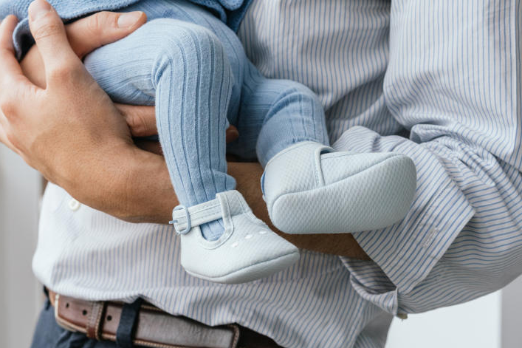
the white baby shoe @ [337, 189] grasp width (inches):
2.2
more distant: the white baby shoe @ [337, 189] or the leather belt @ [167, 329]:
leather belt
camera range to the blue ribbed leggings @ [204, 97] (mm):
699
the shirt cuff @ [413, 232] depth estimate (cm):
74.1
